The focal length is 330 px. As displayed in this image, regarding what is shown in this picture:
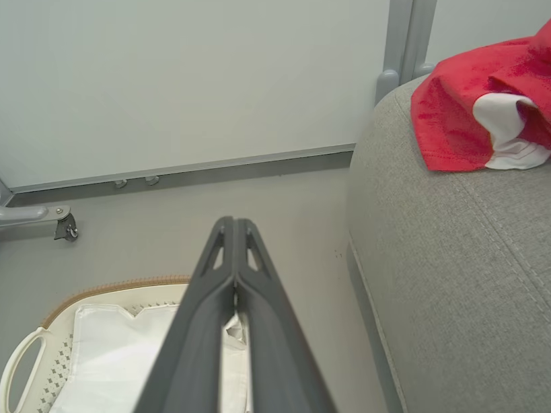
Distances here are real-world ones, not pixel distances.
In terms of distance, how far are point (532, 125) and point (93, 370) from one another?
0.585 m

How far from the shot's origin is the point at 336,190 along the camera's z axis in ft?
2.682

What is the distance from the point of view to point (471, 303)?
24.8 cm

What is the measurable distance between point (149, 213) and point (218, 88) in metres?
0.362

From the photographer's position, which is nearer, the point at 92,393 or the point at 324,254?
the point at 92,393

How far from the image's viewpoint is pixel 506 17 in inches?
26.00

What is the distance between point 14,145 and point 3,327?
17.66 inches

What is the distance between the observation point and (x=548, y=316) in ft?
0.681

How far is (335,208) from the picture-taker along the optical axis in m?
0.769

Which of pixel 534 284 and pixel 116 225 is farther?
pixel 116 225

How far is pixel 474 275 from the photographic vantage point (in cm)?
25.3

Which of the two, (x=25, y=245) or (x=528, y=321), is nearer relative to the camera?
(x=528, y=321)

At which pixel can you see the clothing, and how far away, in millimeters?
[533, 101], 243 millimeters

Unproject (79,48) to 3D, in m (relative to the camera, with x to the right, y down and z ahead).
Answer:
(-0.392, -0.322, 0.620)

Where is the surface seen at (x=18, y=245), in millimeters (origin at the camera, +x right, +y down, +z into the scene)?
(-687, 101, 777)

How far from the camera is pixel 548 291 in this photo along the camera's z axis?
215 millimetres

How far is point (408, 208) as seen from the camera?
336 millimetres

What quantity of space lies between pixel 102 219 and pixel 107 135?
9.00 inches
